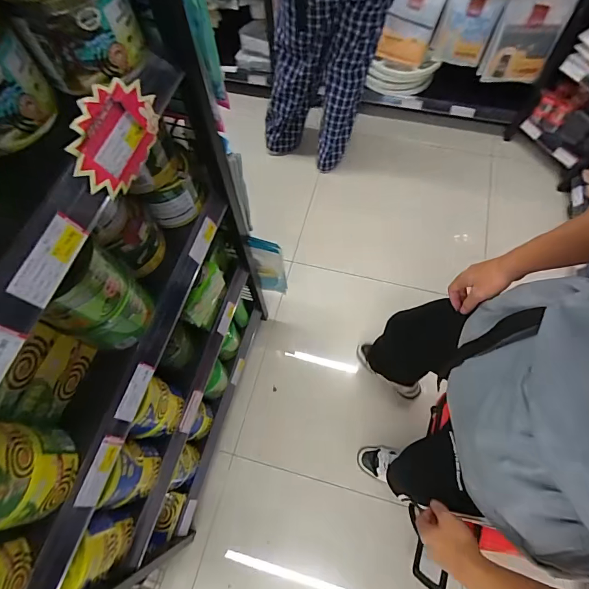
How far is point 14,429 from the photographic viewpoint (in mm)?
465

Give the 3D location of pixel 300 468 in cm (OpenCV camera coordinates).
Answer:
(2.1, 60.0, 125.9)

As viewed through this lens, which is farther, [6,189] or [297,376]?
[297,376]

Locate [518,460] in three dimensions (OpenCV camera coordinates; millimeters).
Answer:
(249, 184, 404)

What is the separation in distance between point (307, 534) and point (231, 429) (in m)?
0.479

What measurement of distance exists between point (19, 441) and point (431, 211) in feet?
5.339

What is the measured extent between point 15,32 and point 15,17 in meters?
0.016

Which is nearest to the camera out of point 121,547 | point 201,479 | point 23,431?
point 23,431

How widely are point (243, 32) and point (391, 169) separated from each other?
2.994 feet

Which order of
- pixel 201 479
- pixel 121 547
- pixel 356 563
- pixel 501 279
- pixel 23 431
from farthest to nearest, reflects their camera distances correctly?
pixel 356 563 > pixel 201 479 > pixel 121 547 > pixel 501 279 > pixel 23 431

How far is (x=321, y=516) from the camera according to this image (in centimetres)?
136.7

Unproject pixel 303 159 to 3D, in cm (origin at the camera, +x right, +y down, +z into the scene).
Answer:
(4.4, -63.5, 170.8)

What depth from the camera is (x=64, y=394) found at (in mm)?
577

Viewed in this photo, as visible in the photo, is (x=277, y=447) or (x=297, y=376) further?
(x=297, y=376)

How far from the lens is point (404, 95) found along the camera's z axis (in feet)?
5.421

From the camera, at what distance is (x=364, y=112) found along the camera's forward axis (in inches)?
67.09

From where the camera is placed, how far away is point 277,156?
5.611ft

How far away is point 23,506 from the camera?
0.464 m

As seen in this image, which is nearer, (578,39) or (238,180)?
(238,180)

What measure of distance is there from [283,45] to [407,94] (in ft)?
2.158

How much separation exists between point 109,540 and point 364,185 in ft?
4.904

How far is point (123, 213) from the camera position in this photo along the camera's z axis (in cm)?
60.4

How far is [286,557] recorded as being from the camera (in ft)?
4.197
